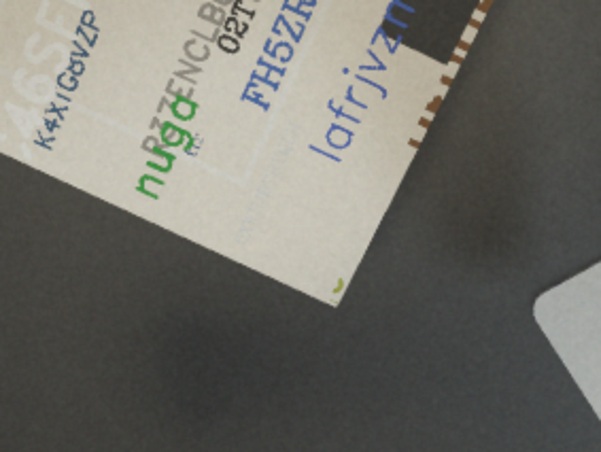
What distance is pixel 187,425 from the camera at?
A: 180mm B: 109mm C: 297mm
A: 180mm

How far is pixel 177,431 from where the picture was taken?
A: 181mm B: 24mm C: 92mm D: 47mm
A: 181mm

What's the camera's distance to pixel 393,416?
A: 175mm B: 554mm C: 377mm D: 257mm
A: 175mm

Distance, pixel 149,81 to pixel 393,416?
A: 44mm B: 68mm C: 28mm
B: 68mm

